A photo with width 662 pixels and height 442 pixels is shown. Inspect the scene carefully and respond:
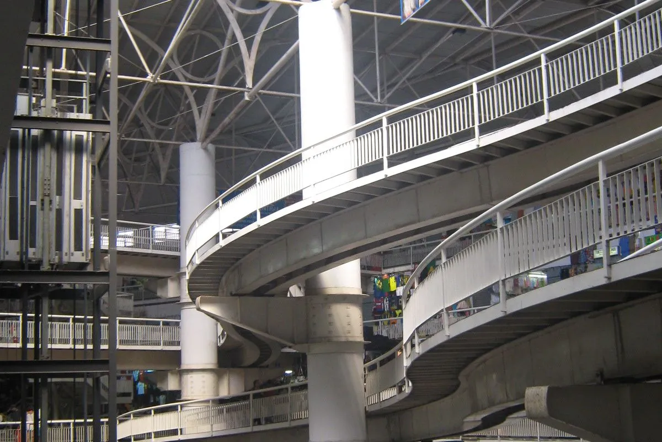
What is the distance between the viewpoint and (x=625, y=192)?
10.9 m

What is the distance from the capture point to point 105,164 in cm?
6506

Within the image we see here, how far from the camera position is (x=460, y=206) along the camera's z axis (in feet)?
64.0

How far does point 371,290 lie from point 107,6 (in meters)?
21.8

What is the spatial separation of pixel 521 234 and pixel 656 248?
2489 mm

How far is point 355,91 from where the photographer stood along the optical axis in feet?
163

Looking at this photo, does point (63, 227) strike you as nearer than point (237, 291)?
Yes

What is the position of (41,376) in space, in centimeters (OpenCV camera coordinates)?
(-456, 244, 1369)

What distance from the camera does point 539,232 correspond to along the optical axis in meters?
12.2

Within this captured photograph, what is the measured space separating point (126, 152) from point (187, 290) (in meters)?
33.1

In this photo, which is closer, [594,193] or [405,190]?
[594,193]

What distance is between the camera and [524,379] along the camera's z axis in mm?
16062

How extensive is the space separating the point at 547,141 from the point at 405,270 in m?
33.0

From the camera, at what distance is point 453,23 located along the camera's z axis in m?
38.6

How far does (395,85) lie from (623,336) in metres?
35.4

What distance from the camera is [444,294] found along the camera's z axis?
15.5 metres

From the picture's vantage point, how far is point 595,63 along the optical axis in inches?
622

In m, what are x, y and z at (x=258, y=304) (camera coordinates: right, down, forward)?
(-2.41, 2.78, 28.92)

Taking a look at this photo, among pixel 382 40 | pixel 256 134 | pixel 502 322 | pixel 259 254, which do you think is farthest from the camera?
pixel 256 134

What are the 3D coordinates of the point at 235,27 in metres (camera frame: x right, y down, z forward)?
(-3.53, -7.18, 32.31)

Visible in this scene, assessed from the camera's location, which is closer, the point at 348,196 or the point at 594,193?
the point at 594,193

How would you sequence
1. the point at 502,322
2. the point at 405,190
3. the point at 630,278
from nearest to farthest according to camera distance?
1. the point at 630,278
2. the point at 502,322
3. the point at 405,190

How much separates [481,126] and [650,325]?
4168cm
